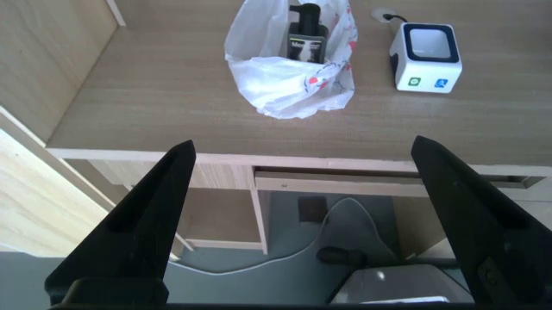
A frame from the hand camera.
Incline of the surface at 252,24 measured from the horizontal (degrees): 24
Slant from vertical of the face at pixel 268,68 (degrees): 23
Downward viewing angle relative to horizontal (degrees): 56
